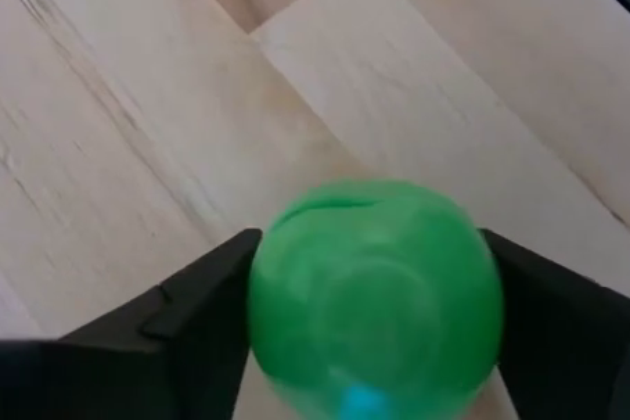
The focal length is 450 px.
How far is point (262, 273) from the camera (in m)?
0.079
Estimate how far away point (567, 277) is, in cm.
7.9
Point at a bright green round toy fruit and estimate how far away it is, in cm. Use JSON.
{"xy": [377, 287], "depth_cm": 7.0}
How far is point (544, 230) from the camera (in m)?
0.113
